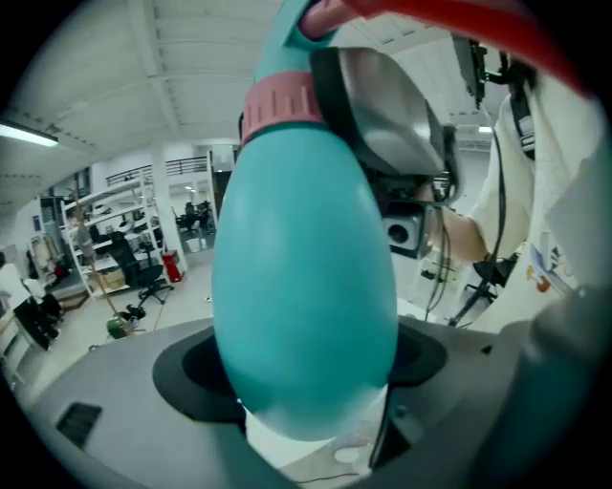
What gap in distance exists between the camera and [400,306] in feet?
1.976

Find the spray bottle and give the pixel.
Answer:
(303,287)

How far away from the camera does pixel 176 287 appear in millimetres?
2028

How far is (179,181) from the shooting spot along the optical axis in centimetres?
454.2

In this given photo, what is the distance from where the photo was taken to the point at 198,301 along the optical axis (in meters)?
1.791

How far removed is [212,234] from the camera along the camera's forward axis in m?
4.046

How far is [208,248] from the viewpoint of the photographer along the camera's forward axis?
2.971m
